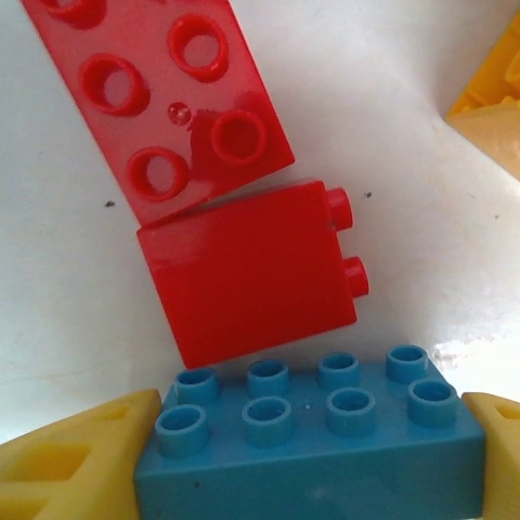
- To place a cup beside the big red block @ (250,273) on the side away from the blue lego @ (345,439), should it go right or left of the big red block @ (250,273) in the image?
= left
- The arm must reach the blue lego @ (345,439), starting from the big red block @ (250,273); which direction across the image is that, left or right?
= right
